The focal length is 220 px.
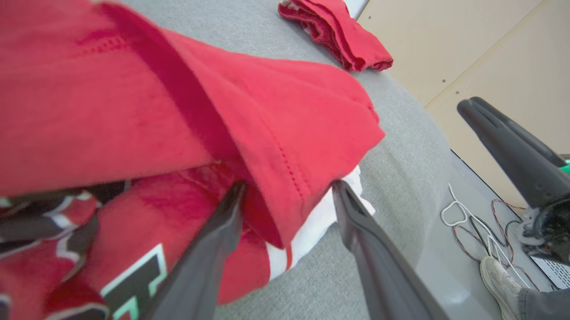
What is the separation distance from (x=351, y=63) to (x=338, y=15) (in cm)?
5.7

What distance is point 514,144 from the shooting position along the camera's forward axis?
123mm

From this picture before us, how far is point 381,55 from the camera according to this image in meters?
0.297

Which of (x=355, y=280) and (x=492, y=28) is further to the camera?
(x=492, y=28)

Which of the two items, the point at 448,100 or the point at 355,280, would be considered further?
the point at 448,100

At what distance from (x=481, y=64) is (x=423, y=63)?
0.259 meters

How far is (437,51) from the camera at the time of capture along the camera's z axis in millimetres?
1113

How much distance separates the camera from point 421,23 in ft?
3.565

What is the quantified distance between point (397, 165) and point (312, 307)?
0.646 feet

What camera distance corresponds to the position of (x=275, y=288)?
119 mm

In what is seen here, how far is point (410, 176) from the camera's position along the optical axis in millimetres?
259

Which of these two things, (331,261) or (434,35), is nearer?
(331,261)

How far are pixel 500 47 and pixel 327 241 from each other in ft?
4.585

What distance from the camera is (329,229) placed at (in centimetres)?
15.9

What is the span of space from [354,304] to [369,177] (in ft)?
0.391

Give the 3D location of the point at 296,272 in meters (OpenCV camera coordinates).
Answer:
(0.008, 0.071, 0.129)

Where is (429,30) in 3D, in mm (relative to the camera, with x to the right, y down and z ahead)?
(755, -633, 1086)

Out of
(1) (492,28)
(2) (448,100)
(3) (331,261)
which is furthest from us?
(2) (448,100)

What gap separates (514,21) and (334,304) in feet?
4.505

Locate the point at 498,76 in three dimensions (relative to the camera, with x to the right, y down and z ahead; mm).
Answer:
(1066, -383, 1023)

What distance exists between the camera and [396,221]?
0.205m

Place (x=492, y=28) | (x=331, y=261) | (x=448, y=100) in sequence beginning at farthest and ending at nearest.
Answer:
(x=448, y=100) > (x=492, y=28) > (x=331, y=261)

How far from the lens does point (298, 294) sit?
0.123m
